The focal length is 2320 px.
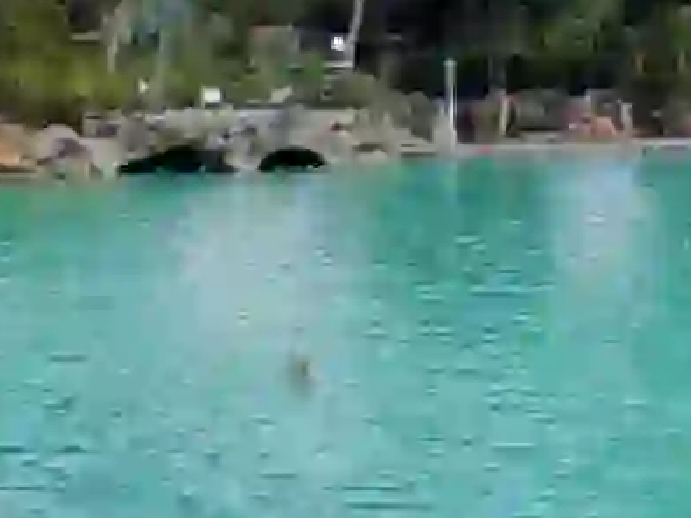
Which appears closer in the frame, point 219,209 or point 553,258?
point 553,258

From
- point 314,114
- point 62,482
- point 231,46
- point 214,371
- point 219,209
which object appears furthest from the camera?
point 231,46

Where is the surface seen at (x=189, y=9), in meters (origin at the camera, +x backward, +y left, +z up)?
(-48.47, 3.26, 5.22)

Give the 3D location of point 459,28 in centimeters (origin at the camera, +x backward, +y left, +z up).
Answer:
(-5204, -255, 516)

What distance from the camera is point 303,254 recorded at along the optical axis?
997 inches

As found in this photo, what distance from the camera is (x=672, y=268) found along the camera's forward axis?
2345 centimetres

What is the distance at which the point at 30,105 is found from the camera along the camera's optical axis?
133 ft

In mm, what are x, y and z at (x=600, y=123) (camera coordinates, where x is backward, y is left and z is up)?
(-48752, -5336, 2839)

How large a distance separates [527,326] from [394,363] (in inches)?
89.1

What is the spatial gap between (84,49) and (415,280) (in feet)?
82.3

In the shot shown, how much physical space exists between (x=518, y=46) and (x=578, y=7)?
1720 mm

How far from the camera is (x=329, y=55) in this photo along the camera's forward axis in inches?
1999

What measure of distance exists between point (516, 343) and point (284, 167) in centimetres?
2288

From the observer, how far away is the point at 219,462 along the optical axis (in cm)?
1321

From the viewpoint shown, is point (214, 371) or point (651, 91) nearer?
point (214, 371)

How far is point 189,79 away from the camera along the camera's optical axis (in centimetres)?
4434

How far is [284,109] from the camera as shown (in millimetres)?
41346

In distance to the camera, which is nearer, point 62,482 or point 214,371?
point 62,482

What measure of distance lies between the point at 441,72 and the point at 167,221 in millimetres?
22479

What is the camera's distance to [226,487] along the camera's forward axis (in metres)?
12.5

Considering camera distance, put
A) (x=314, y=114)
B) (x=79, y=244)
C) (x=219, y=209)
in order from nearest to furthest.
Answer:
(x=79, y=244), (x=219, y=209), (x=314, y=114)

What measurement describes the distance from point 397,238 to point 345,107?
56.6 feet

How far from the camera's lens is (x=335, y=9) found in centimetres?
5500
